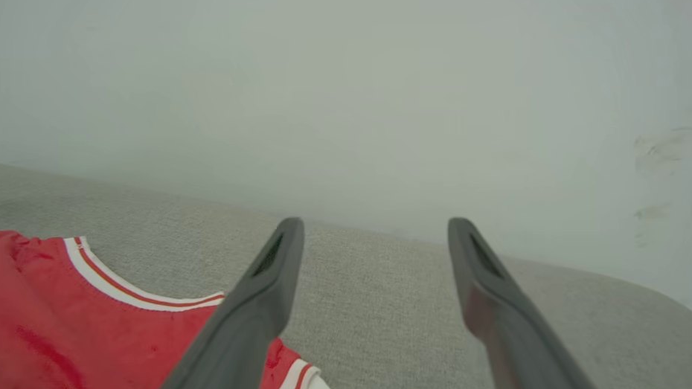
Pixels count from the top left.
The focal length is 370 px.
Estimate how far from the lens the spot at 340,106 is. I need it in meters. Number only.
0.528

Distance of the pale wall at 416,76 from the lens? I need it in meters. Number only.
0.490

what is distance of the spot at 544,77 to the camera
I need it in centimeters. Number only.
45.6

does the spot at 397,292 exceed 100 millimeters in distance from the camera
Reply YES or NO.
YES

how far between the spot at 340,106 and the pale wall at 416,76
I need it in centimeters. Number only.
11.5

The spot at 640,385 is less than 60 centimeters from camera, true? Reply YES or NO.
YES

